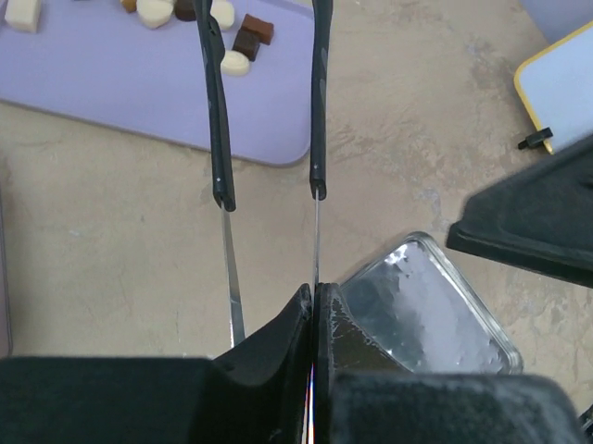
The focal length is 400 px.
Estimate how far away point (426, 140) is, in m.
0.480
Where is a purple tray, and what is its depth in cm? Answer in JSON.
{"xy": [104, 71], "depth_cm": 38.6}
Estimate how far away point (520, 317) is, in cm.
43.5
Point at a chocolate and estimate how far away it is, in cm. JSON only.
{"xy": [262, 28], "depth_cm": 44.2}
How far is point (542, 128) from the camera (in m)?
0.507
